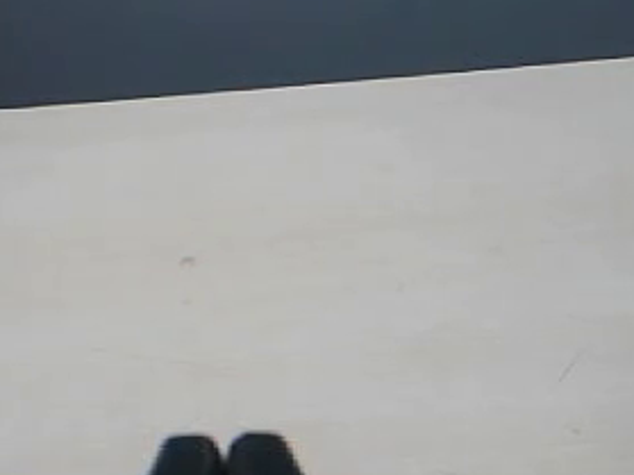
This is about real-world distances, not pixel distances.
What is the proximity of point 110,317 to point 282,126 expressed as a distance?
0.216 meters

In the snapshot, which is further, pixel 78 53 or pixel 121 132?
pixel 78 53

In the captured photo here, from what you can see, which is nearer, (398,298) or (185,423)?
(185,423)

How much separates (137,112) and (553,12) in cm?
44.7

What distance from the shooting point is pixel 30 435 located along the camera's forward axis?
1.435 ft

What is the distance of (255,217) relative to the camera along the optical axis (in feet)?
1.925

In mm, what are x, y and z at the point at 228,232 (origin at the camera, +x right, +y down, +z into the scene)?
(-45, -2, 571)

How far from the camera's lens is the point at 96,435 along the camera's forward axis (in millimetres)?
436

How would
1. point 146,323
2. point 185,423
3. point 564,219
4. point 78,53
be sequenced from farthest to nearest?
point 78,53
point 564,219
point 146,323
point 185,423

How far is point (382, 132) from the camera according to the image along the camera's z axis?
66.9 centimetres

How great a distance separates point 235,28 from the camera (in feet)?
3.199

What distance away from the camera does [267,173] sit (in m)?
0.627

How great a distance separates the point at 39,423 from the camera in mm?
443

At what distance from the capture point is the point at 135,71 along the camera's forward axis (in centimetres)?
99.1

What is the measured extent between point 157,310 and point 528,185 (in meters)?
0.217

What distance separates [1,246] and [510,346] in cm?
26.2

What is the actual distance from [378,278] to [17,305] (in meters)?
0.172

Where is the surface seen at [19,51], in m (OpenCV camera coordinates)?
(-0.263, -0.165, 0.967)

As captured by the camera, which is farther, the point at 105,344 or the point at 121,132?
the point at 121,132

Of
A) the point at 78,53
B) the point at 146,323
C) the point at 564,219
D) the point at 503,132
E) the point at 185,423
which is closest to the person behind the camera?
the point at 185,423

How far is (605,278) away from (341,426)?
0.161 metres

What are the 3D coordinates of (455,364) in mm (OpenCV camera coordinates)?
(57, 52, 470)

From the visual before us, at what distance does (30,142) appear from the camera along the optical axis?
2.227ft
